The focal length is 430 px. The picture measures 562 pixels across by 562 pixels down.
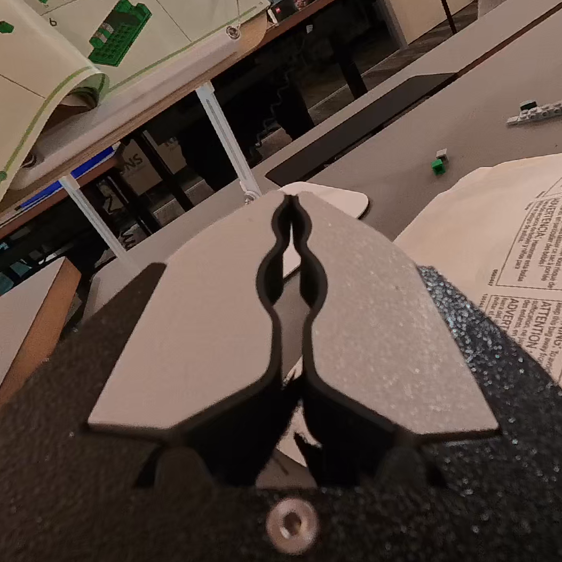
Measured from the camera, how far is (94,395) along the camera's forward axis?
0.07 metres

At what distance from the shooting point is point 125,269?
1.797 ft

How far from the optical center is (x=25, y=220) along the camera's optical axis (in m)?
1.54

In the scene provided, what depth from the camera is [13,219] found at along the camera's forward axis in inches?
60.34

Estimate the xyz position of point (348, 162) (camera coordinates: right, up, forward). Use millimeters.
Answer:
(73, 133, 448)

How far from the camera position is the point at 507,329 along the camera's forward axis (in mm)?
159

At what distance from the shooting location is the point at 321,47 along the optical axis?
146.72 inches

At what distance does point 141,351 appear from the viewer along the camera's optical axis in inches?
3.08

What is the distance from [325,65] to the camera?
427.7cm

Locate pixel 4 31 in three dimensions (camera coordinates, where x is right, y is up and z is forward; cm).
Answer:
(-15.0, 13.8, 21.9)

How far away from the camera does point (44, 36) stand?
0.756 ft

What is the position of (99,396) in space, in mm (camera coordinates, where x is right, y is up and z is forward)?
(-29, -17, 71)
